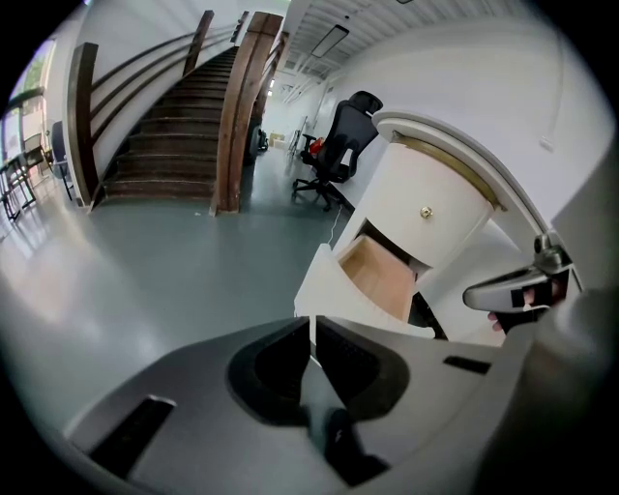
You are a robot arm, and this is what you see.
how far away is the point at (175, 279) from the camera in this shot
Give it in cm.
50.9 cm
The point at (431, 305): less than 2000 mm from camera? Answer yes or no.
Yes
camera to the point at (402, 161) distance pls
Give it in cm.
28.6 cm
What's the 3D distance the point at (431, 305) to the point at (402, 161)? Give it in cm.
87.8 cm
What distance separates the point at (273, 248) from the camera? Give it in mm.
842 mm
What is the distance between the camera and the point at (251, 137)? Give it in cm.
158.1 cm
